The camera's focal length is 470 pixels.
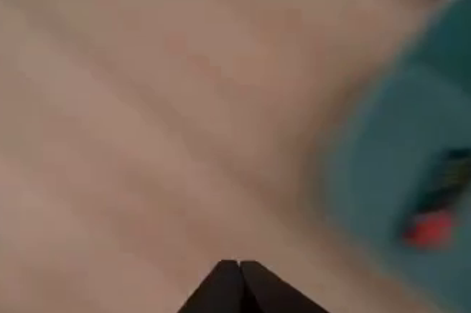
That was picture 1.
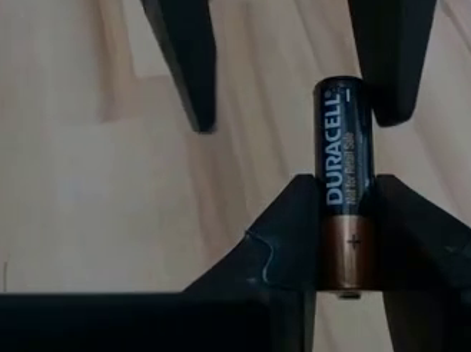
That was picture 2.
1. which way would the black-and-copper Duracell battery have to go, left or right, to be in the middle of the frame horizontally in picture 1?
Left.
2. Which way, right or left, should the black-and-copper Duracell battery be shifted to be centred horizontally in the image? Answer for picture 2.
Left.
